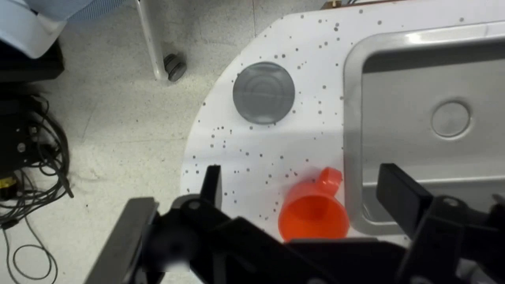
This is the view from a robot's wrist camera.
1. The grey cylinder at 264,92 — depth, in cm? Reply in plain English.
The estimated depth of the grey cylinder at 264,92 from the camera is 25.3 cm.
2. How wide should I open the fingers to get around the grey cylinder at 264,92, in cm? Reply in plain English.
A grasp on the grey cylinder at 264,92 requires a jaw opening of about 5.4 cm.
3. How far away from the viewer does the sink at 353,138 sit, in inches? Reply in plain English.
The sink at 353,138 sits 10.0 in from the camera.
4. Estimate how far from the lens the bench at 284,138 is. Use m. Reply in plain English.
The range from the camera to the bench at 284,138 is 0.266 m.
